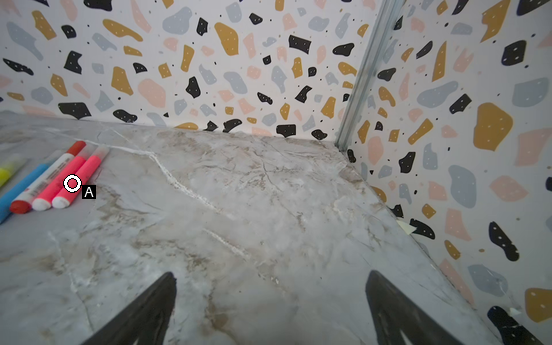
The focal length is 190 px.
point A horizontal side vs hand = left
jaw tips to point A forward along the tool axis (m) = 0.159
